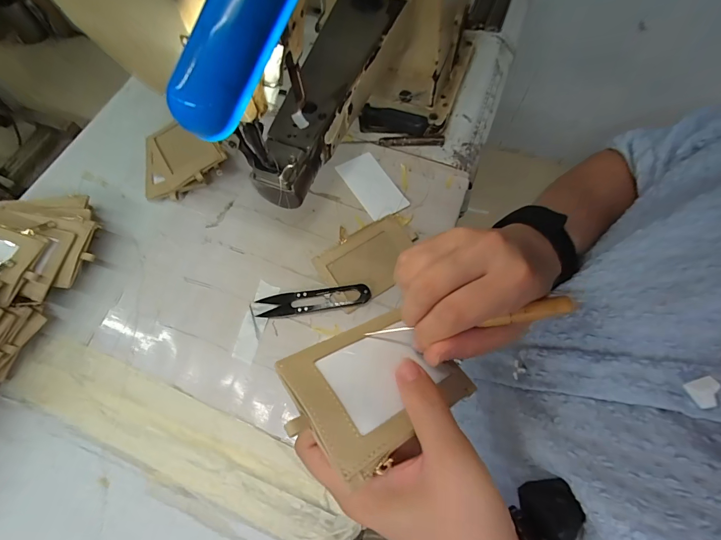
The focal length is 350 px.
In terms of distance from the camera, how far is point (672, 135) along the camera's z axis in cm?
29.8

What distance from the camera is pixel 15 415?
1.102 feet

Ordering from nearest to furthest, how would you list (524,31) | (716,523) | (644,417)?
(716,523) → (644,417) → (524,31)

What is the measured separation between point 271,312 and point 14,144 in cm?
160.3

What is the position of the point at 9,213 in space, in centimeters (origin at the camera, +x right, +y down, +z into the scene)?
(-37.0, -5.9, 37.2)

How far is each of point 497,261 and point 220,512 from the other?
0.313 meters

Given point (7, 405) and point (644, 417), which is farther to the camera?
point (7, 405)

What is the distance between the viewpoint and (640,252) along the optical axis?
0.741ft

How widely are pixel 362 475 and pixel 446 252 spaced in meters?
0.125

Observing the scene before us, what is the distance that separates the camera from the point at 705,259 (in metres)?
0.202

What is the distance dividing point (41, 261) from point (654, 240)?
20.16 inches

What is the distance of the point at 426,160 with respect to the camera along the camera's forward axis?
1.507ft

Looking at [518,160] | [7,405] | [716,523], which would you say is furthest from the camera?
[518,160]

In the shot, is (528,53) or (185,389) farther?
(528,53)

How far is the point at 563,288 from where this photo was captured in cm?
25.9

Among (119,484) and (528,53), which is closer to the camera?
(119,484)

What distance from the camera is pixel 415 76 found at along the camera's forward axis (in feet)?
1.437

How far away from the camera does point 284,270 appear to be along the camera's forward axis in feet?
1.316

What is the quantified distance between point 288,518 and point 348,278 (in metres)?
0.228

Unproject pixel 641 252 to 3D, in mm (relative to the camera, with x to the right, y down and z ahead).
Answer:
(180, -11, 226)

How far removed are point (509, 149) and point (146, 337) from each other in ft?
4.797

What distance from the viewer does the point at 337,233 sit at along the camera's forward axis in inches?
16.44

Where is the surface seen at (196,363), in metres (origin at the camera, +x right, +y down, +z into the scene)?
(-0.166, 0.095, 0.356)
